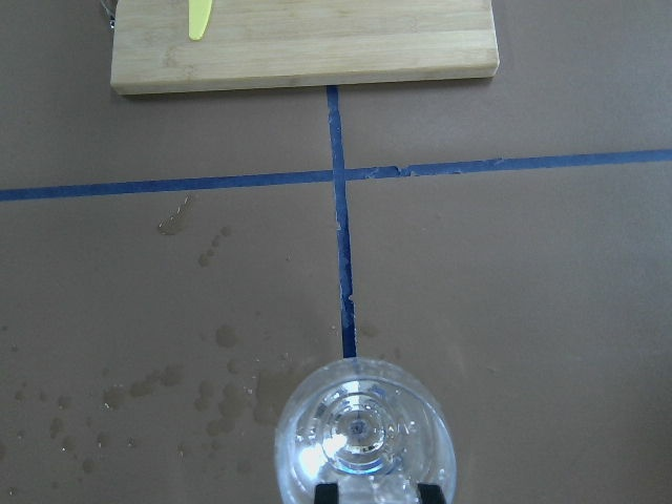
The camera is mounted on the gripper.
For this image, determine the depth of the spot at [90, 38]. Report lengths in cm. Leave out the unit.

43.9

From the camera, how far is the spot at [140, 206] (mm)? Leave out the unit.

401

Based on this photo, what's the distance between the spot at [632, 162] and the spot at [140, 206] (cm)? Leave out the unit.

41.1

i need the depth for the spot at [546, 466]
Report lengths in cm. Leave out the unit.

35.1

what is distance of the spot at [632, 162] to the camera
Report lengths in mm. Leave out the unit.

404

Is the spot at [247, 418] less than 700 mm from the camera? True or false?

true

